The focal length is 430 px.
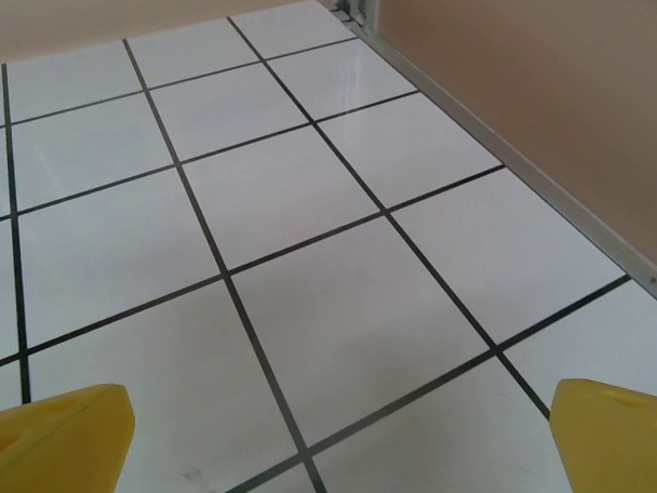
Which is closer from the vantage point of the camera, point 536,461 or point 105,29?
point 536,461

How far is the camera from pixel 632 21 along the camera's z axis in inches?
9.90

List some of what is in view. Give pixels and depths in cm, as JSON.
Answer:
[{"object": "white tiles", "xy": [332, 297], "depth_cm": 21.9}]

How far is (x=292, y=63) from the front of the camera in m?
0.37

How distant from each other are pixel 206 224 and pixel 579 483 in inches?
8.48

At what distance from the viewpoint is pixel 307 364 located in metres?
0.20

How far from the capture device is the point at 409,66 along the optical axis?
1.373 feet

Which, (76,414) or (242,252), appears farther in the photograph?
(242,252)

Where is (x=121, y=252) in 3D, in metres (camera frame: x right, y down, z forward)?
(-0.116, 0.003, 0.238)

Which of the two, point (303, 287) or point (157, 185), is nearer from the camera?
point (303, 287)

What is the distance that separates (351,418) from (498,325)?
0.09m

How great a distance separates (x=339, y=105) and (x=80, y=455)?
0.966 ft

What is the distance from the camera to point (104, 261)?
0.770 feet

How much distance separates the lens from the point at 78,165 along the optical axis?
0.933 ft

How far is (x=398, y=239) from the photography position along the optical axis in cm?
24.3

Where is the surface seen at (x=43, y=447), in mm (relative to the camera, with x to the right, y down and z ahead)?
(-45, 32, 67)

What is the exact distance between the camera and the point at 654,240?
27.8cm

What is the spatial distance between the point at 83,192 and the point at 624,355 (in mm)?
314
